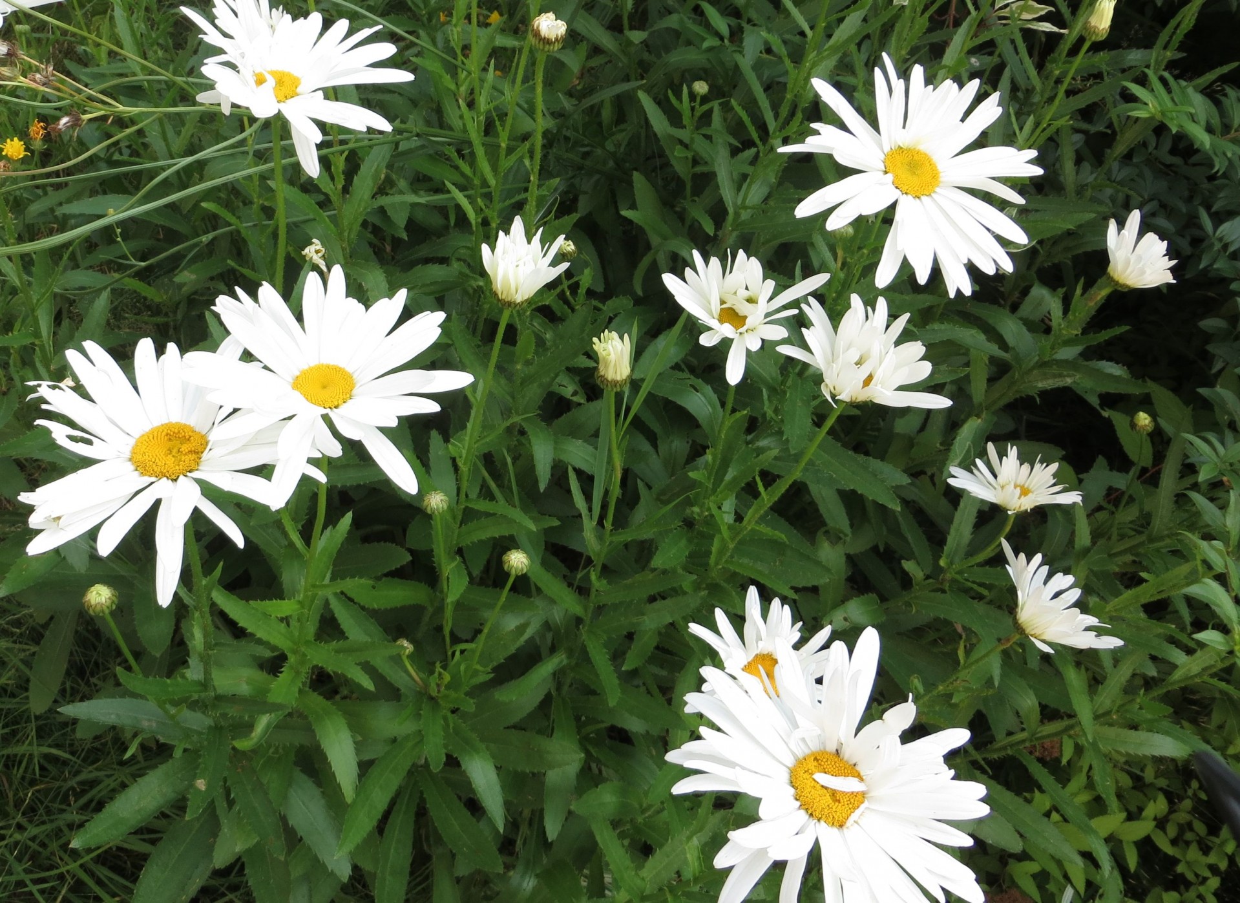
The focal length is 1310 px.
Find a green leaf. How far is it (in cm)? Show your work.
Pixel: (139, 803)
Opposite edges: (73, 847), (198, 759)
Size in the image = √((198 − 73)² + (847 − 759)²) = 153 px
True size ≈ 6.2 cm
Depth = focal length × true size / size in the image = 1310 × 6.2 / 153 = 53.1 cm
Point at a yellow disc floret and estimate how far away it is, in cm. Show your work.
Pixel: (825, 796)
Opposite edges: (802, 755), (847, 823)
Size in the image = √((847 − 802)² + (823 − 755)²) = 82 px
True size ≈ 2.6 cm
Depth = focal length × true size / size in the image = 1310 × 2.6 / 82 = 41.5 cm
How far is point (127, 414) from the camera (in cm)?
43.6
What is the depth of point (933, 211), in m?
0.54
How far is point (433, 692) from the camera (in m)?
0.56
